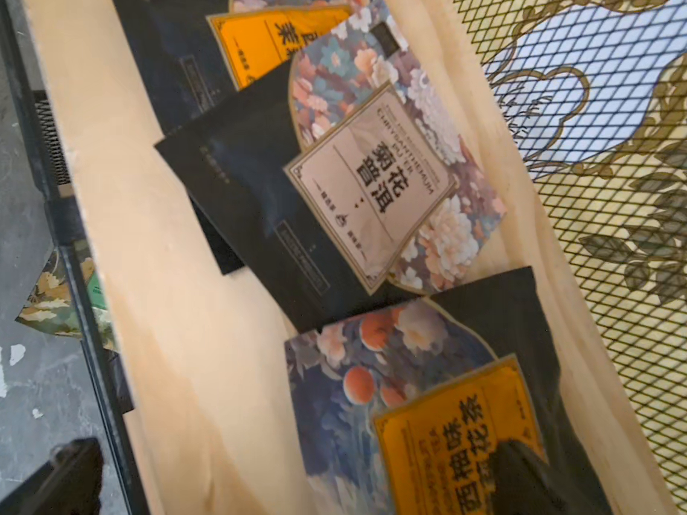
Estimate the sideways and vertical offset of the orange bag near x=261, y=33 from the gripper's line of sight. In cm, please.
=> 0.9 centimeters to the left, then 8.3 centimeters up
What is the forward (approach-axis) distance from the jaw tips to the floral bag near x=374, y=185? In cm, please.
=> 4.3 centimeters
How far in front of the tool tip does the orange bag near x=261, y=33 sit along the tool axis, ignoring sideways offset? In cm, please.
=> 5.8 centimeters
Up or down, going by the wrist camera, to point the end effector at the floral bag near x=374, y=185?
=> Up
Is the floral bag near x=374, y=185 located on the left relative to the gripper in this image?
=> No
